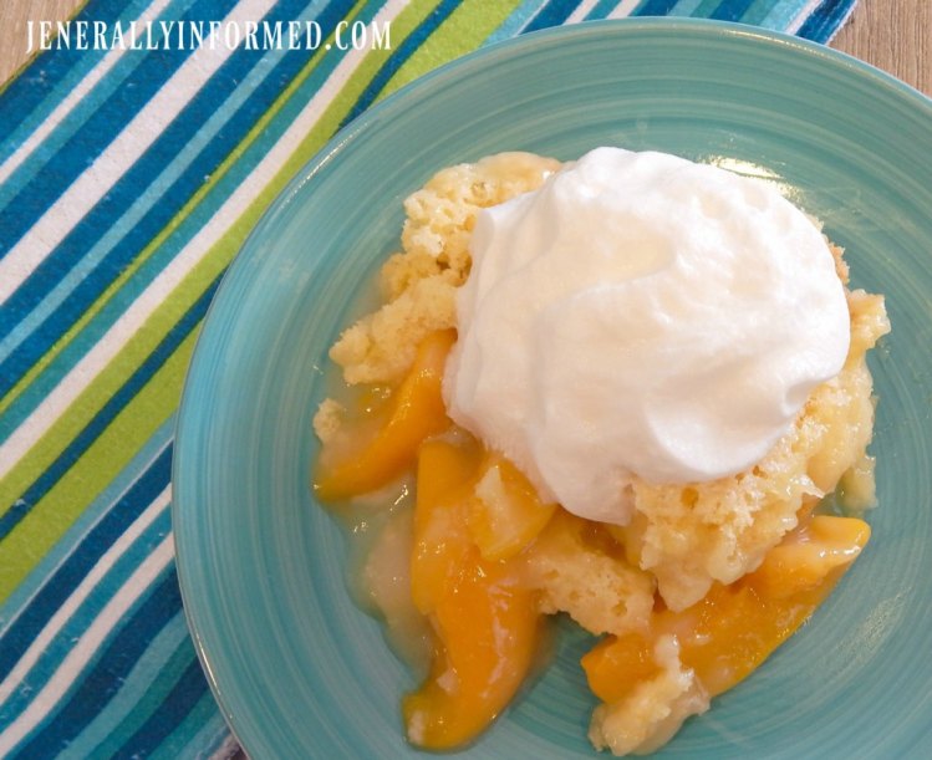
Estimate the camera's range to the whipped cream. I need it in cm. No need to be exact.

About 27 centimeters.

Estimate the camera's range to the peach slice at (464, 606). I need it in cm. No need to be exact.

About 30 centimeters.

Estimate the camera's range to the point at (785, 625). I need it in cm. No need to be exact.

About 30 centimeters.

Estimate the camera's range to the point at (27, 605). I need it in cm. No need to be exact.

About 35 centimeters.

